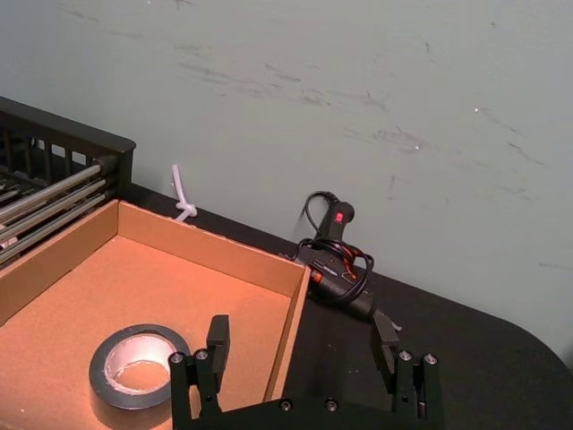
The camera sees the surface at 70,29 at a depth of 39.3cm.
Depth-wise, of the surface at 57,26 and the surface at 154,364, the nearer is the surface at 154,364.
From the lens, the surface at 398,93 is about 33.6cm away.
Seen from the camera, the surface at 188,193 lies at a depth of 44.4cm.
